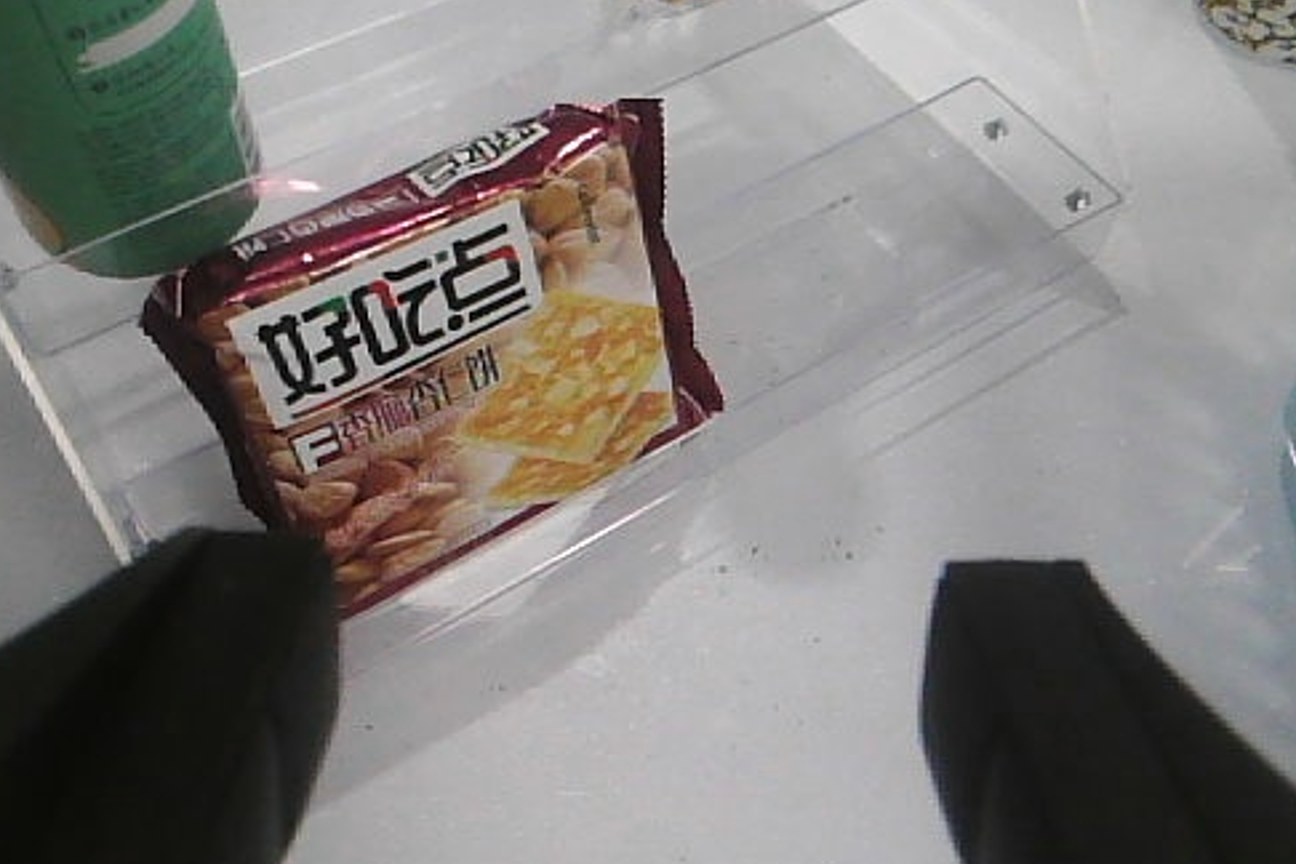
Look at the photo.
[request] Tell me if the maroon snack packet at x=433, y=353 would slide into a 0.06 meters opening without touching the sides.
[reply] no
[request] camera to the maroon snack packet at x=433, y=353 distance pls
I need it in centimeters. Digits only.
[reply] 35
